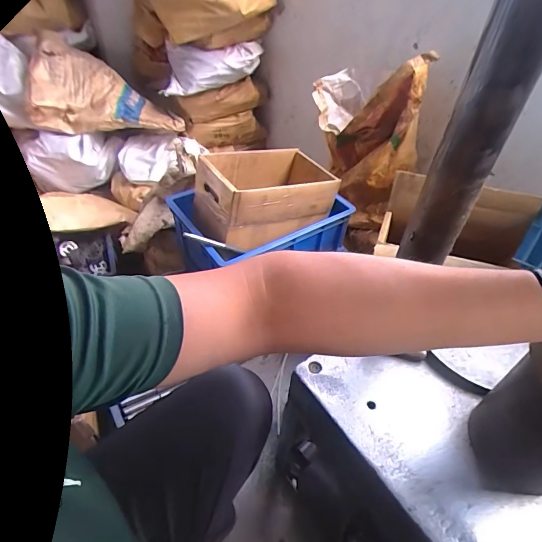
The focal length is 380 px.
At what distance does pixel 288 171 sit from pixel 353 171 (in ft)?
0.664

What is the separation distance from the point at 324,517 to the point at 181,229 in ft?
2.446

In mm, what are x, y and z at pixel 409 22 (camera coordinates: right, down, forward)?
(387, -693, 1047)

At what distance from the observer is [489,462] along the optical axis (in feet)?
1.688

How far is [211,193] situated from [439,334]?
25.73 inches

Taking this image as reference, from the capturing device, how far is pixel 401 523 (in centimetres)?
70.8

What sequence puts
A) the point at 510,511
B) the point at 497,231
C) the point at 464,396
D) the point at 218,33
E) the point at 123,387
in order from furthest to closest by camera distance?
the point at 218,33 → the point at 497,231 → the point at 464,396 → the point at 510,511 → the point at 123,387

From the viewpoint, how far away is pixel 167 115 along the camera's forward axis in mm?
1524

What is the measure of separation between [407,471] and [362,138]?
880 millimetres

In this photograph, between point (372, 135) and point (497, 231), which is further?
point (372, 135)

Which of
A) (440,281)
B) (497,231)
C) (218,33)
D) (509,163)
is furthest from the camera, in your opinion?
(218,33)

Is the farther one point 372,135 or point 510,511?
point 372,135

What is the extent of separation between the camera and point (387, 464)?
0.516m

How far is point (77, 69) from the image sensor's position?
4.908 feet

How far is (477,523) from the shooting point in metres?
0.470

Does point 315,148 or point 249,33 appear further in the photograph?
point 315,148

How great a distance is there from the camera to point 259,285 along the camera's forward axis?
0.330 m

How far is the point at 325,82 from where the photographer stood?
3.760 ft

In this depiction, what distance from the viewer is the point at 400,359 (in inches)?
25.14

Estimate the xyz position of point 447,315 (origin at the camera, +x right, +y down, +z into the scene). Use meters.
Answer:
(0.148, 0.038, 0.315)

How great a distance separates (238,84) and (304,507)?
4.682 ft

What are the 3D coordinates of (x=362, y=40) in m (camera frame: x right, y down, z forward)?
(0.286, -0.721, 1.178)

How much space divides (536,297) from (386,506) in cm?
61.7
